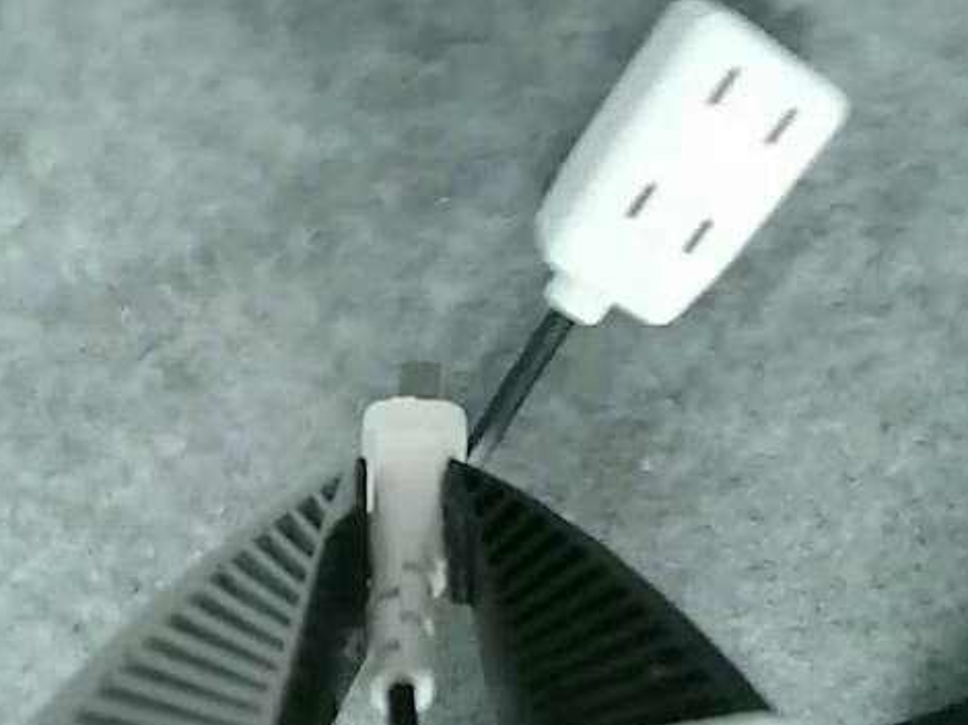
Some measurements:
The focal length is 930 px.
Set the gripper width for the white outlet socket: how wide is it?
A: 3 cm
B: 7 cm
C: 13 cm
A
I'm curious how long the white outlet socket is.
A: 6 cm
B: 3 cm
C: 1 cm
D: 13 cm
A
